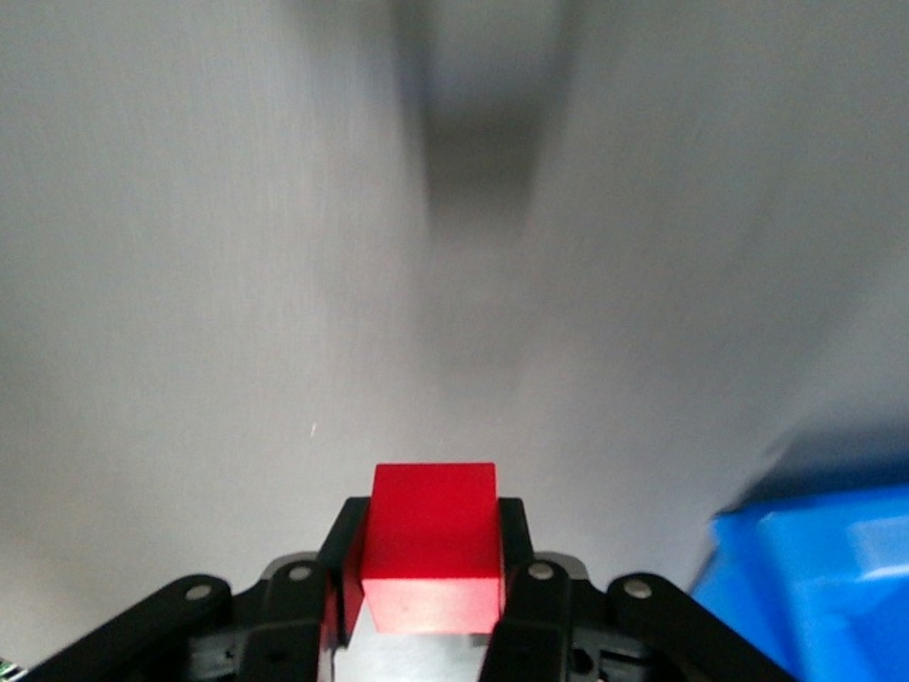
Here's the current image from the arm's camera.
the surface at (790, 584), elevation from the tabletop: 0.07 m
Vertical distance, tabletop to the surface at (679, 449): 0.00 m
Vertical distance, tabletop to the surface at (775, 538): 0.05 m
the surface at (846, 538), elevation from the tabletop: 0.05 m
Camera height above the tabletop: 0.18 m
